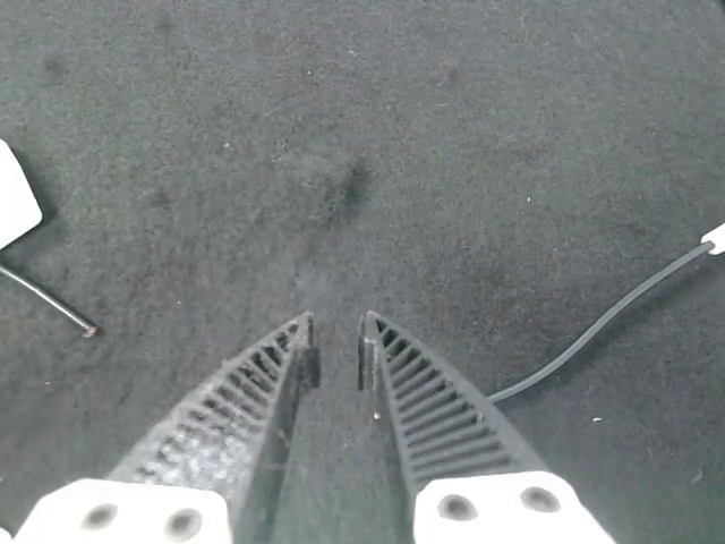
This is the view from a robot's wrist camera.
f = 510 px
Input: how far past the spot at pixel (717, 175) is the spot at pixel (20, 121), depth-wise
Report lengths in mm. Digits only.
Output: 43
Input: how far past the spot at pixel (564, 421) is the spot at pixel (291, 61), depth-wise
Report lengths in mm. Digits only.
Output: 49
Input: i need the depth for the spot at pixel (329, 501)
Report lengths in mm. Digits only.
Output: 176
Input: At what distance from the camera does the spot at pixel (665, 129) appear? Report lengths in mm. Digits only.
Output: 194
